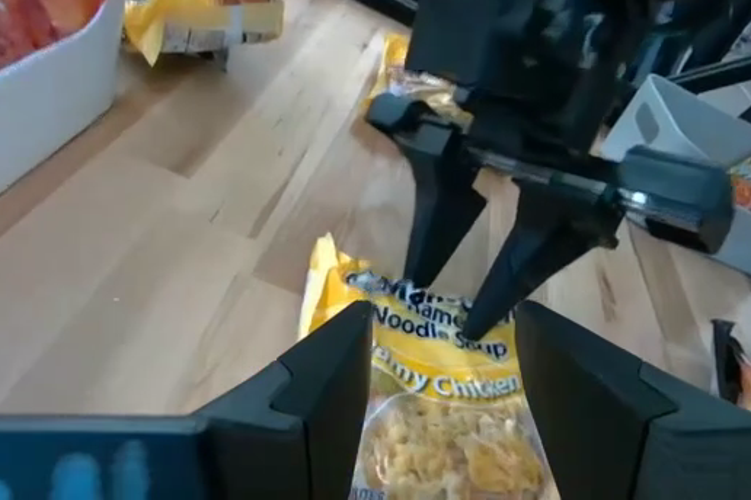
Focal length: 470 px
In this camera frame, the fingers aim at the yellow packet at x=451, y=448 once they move down.
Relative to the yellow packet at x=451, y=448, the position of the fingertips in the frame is higher.
